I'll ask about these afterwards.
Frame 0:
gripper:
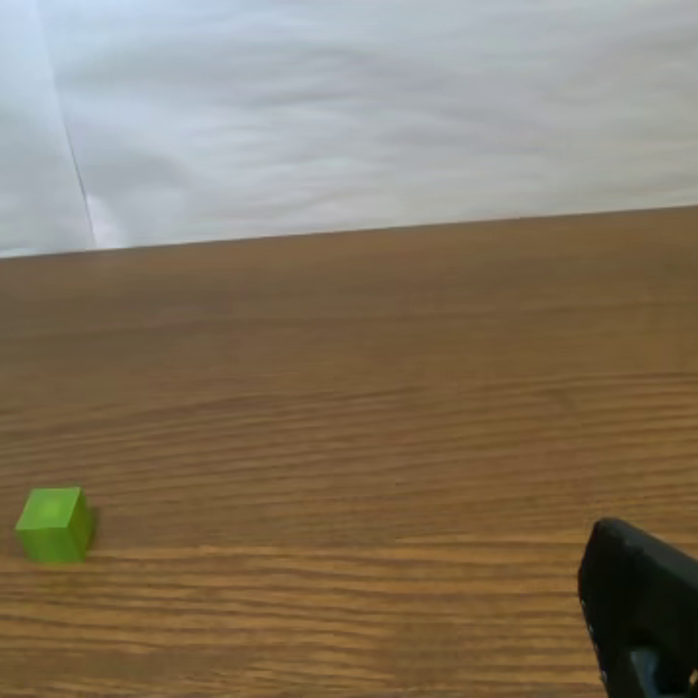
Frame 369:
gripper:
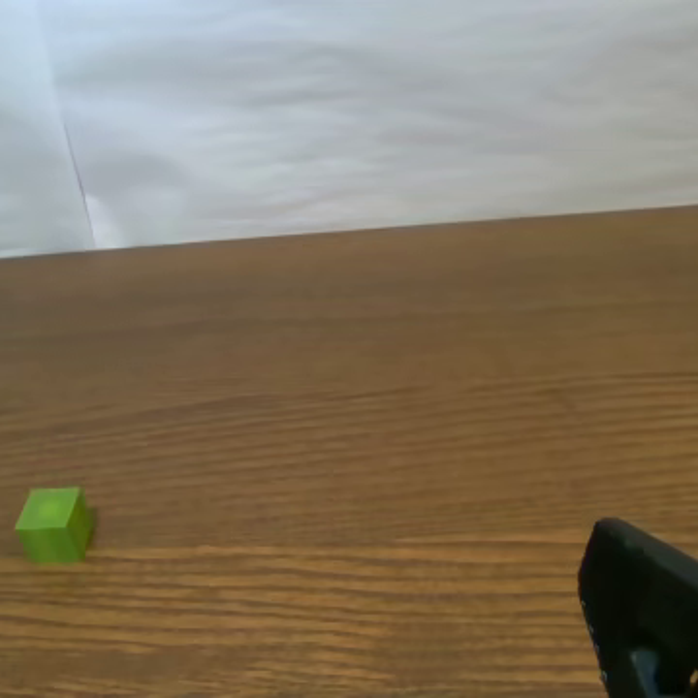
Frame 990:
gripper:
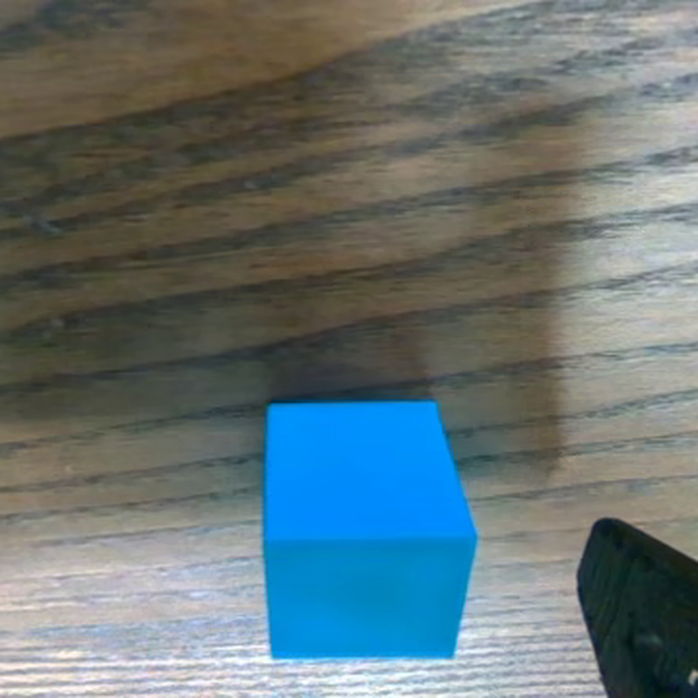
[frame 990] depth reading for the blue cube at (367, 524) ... 7.6 centimetres.
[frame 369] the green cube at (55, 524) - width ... 3.6 centimetres.
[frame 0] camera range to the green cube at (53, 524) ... 30.5 centimetres.
